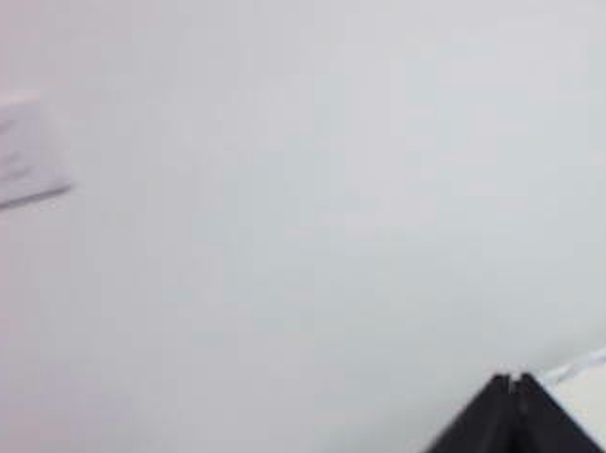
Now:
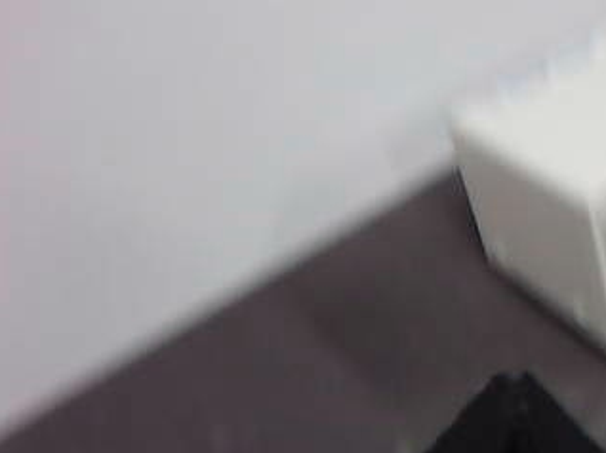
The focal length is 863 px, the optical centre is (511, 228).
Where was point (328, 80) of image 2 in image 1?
[381, 360]
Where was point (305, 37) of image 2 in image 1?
[367, 321]
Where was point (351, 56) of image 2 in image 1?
[404, 340]
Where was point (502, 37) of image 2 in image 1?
[537, 331]
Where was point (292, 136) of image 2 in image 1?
[341, 407]
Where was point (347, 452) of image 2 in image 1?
out of view
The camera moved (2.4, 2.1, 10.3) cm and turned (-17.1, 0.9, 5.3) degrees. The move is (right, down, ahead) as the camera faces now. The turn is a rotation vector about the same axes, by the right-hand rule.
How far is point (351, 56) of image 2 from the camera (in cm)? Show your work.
Match in image 1: (404, 340)
Lens distortion: small
Corrected for the turn = (404, 340) rotated by (17.1, -0.9, -5.3) degrees = (388, 91)
Shift in x = 388 - 351 = 37 px
Pixels from centre = 388 - 511 = -123 px
Depth = (focal length × move right - pixels from centre × move ahead) / shift = (863 × 2.4 - (-123) × 10.3) / 37 = (2071.2 - (-1266.9)) / 37 = 3338.1 / 37 = 90.2 cm
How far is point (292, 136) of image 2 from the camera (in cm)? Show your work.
Match in image 1: (341, 407)
Lens distortion: small
Corrected for the turn = (341, 407) rotated by (17.1, -0.9, -5.3) degrees = (335, 163)
Shift in x = 335 - 292 = 43 px
Pixels from centre = 335 - 511 = -176 px
Depth = (focal length × move right - pixels from centre × move ahead) / shift = (863 × 2.4 - (-176) × 10.3) / 43 = (2071.2 - (-1812.8)) / 43 = 3884 / 43 = 90.3 cm
